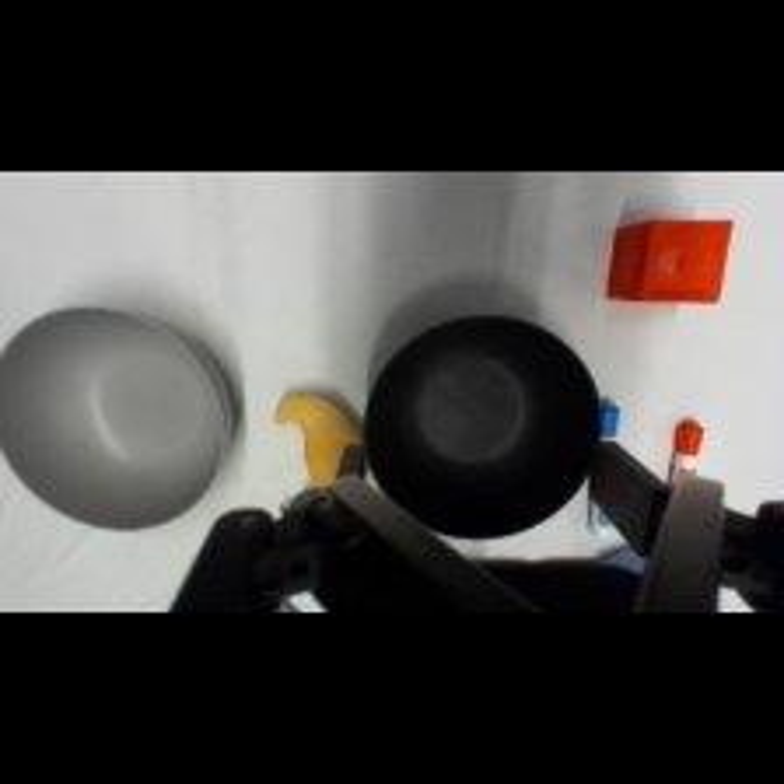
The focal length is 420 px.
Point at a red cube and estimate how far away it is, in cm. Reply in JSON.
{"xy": [670, 260], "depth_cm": 28.9}
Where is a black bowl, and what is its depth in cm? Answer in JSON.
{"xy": [481, 425], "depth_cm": 36.3}
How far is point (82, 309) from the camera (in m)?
0.308
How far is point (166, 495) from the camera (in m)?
0.357
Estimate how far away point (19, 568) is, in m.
0.401
